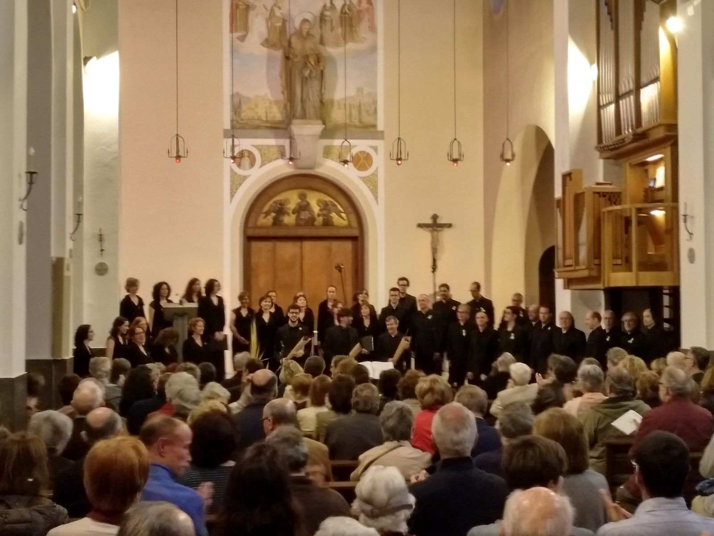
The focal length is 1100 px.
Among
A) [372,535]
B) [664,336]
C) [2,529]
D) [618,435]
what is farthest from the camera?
[664,336]

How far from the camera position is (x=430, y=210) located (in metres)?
19.0

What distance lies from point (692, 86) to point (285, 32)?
925 cm

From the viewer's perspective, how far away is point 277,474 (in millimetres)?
3061

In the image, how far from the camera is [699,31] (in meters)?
10.7

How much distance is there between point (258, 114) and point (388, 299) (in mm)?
3818

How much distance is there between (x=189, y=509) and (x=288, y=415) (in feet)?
4.75

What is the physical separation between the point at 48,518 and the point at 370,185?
602 inches

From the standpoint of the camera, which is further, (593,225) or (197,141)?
(197,141)

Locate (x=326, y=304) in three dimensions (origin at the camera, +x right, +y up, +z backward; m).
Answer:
(-0.42, -0.52, -15.46)

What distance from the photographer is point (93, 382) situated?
6484 mm

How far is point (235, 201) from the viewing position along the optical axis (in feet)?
61.1

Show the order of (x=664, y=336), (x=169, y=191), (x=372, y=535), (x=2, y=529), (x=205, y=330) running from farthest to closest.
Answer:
1. (x=169, y=191)
2. (x=205, y=330)
3. (x=664, y=336)
4. (x=2, y=529)
5. (x=372, y=535)

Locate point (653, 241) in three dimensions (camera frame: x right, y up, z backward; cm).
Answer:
(331, 30, -1231)

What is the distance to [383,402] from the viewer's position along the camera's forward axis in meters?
7.72

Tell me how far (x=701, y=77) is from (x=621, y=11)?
2.58 m

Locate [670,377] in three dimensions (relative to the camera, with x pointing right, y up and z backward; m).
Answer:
(1.71, -0.59, -6.00)

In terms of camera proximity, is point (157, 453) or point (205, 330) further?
point (205, 330)

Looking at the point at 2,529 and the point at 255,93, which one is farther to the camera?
the point at 255,93

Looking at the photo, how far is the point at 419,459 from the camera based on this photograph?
17.8ft

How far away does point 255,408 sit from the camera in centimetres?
646

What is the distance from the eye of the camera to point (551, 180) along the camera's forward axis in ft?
61.0

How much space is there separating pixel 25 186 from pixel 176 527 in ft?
23.0
